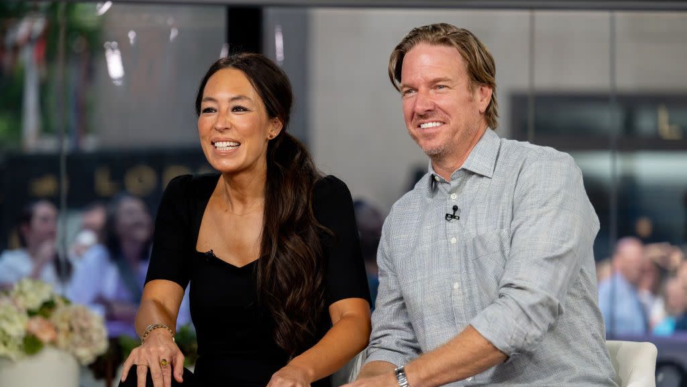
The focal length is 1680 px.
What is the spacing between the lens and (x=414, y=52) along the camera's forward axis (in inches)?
166

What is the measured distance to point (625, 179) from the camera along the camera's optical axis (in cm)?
869

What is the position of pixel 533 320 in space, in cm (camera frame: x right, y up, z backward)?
(40, -27, -355)

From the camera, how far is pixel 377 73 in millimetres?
8695

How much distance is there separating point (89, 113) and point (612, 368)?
523 cm

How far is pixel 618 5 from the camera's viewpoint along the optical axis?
841 cm

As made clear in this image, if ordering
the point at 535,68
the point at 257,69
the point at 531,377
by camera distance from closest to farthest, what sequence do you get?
the point at 531,377, the point at 257,69, the point at 535,68

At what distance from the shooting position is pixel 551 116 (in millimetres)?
8734

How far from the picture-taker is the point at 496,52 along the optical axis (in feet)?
28.4

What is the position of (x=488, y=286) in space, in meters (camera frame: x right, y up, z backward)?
(0.34, -0.22, -3.94)

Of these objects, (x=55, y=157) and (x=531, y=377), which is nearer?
(x=531, y=377)

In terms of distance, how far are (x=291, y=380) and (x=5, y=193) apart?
16.6 feet

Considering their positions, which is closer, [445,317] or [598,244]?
[445,317]

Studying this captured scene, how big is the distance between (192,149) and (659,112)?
2447mm

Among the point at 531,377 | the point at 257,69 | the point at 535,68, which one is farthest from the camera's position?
the point at 535,68

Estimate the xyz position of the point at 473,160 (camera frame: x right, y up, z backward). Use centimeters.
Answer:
(32, 8, -415)

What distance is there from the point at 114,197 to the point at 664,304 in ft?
9.59

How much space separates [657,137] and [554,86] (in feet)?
1.96

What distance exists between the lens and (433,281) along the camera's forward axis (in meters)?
4.12

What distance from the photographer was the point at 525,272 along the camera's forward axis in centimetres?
363

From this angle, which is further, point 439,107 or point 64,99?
point 64,99

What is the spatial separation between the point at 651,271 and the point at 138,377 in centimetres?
507

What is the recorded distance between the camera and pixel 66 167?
28.6 feet
